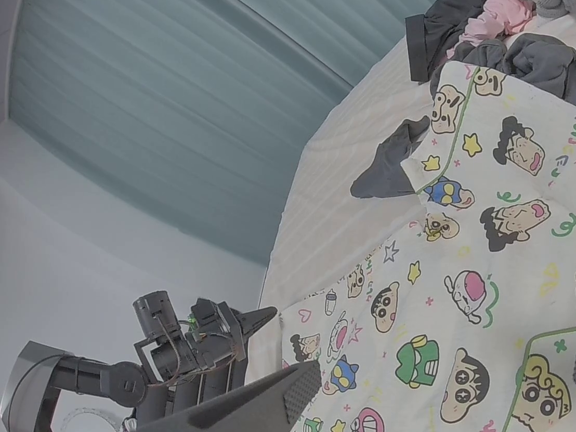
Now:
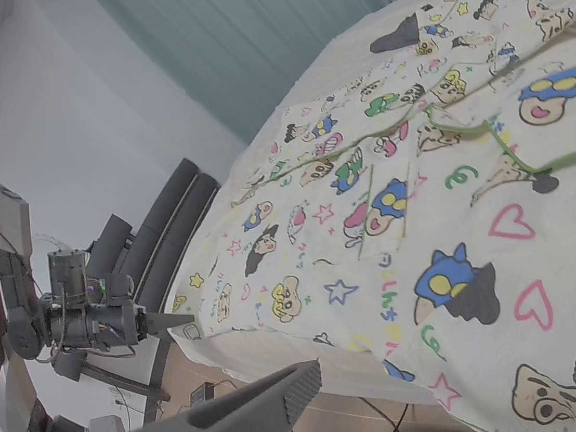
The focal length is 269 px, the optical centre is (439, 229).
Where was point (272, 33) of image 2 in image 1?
[243, 153]
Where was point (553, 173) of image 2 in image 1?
out of view
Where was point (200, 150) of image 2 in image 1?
[212, 285]
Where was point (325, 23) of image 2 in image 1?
[292, 128]
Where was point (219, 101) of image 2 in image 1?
[215, 231]
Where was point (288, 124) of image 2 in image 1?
[293, 335]
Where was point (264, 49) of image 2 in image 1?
[241, 171]
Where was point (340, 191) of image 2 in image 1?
out of view
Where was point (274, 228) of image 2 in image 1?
out of view
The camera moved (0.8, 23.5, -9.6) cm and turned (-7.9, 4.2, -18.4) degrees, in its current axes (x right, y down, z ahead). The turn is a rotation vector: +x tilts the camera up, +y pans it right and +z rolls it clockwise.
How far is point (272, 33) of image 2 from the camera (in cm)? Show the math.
Match in image 1: (243, 153)
Lens distortion: too large to triangulate
Depth ≈ 128.6 cm
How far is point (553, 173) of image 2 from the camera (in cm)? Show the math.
Match in image 1: out of view, so can't triangulate
Depth ≈ 14.3 cm
